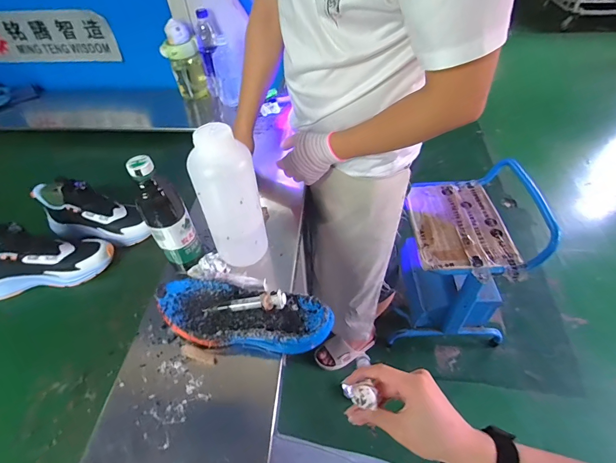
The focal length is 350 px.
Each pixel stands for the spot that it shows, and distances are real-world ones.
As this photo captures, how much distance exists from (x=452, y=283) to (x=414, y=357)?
304 millimetres

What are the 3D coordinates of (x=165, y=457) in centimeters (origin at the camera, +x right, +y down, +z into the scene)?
(-17.6, 27.8, 42.9)

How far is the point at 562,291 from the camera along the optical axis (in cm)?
143.8

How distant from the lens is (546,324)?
1.341 meters

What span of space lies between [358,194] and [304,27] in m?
0.330

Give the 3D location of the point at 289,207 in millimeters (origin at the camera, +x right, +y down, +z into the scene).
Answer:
(-44, -59, 854)

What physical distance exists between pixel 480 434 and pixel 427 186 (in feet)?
2.949

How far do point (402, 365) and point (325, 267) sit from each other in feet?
1.864

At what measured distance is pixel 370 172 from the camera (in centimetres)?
66.5

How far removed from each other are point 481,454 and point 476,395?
3.084 feet

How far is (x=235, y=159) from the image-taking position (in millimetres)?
487

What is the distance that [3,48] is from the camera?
1043mm

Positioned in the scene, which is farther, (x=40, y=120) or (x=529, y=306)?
(x=529, y=306)

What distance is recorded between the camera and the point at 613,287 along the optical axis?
1457 mm

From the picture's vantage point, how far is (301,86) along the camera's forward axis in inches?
24.31

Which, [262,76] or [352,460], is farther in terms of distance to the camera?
[262,76]

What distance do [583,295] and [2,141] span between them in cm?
214.4

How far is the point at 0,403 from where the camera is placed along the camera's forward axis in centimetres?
72.4

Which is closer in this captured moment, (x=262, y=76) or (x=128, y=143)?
(x=262, y=76)

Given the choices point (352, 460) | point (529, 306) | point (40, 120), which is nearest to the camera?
point (352, 460)

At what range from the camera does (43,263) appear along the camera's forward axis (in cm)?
60.9

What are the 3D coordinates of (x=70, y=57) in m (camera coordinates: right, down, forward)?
(-0.724, -0.529, 1.061)

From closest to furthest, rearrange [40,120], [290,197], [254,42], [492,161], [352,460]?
[352,460]
[254,42]
[290,197]
[40,120]
[492,161]
